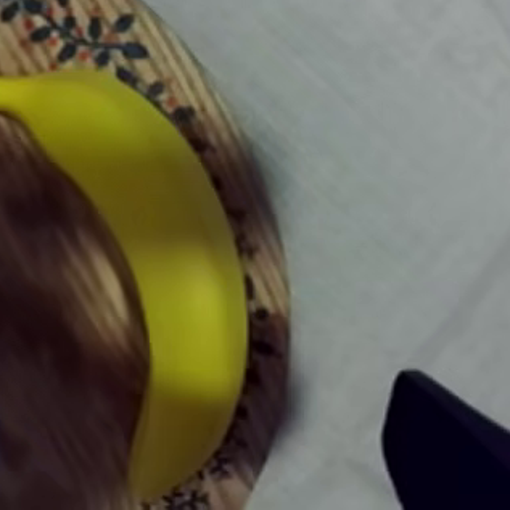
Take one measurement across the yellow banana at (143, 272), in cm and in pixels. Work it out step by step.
Real span ≈ 14.3 cm
Edge pixels: (58, 70), (218, 448)
Span in the image = sqrt((218 - 58)^2 + (448 - 70)^2) = 410 px
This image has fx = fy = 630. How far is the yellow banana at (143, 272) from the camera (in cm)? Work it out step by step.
Distance from the camera = focal length * real span / span in the image = 630 * 14.3 / 410 = 22.0 cm
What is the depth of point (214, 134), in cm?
21.9
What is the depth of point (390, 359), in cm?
24.1
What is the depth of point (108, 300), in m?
0.226
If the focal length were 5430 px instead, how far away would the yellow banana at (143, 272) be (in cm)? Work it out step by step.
Distance from the camera = focal length * real span / span in the image = 5430 * 14.3 / 410 = 189.4 cm
